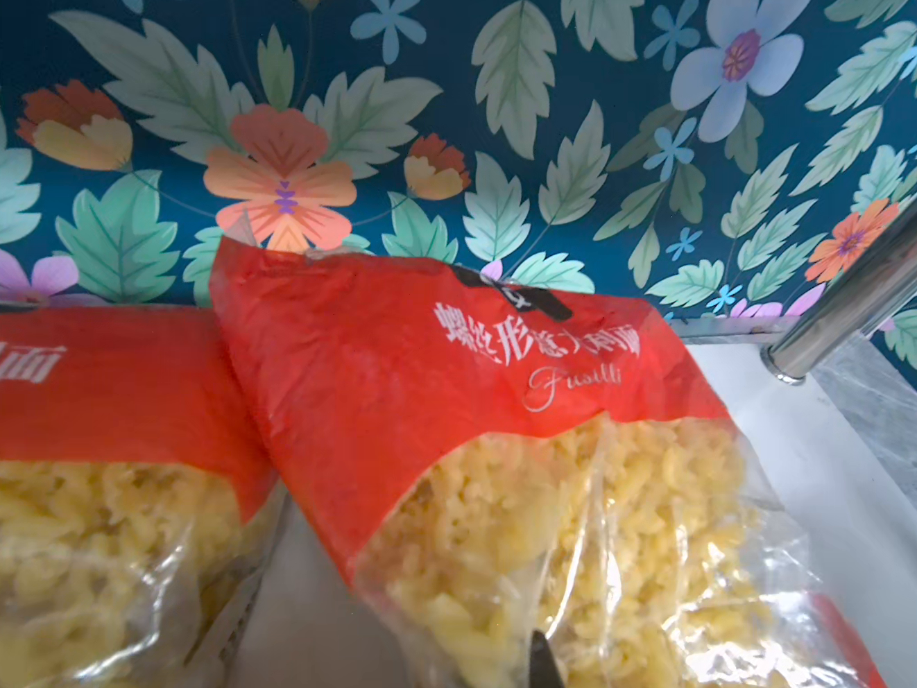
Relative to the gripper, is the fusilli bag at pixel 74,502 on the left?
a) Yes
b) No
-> a
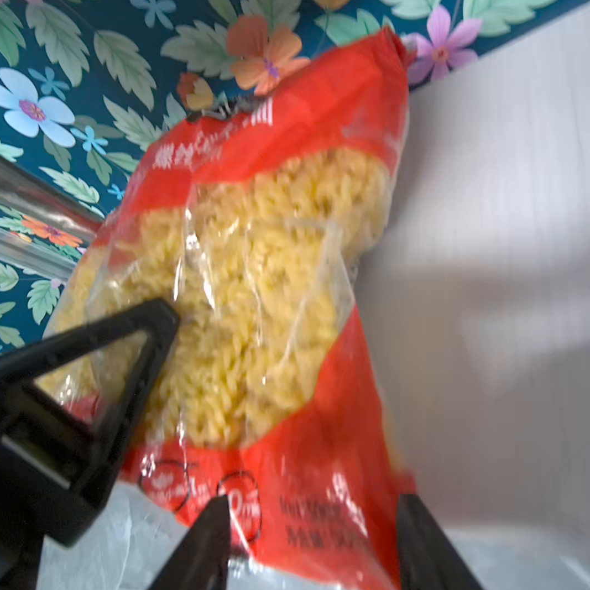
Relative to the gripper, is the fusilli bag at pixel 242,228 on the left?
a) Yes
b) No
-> a
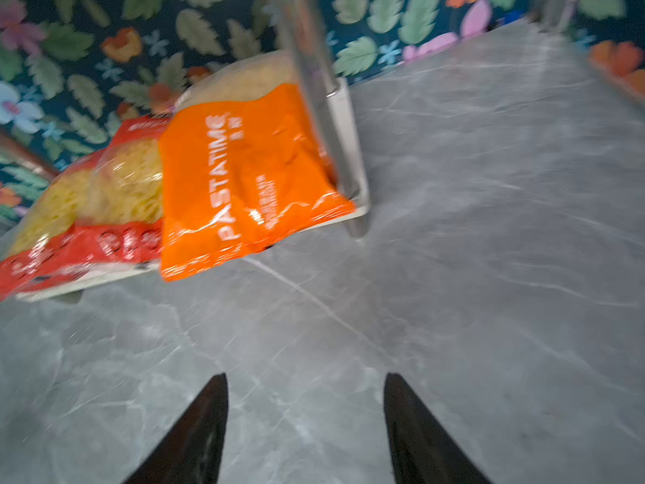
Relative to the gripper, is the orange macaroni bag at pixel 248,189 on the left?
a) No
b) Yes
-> b
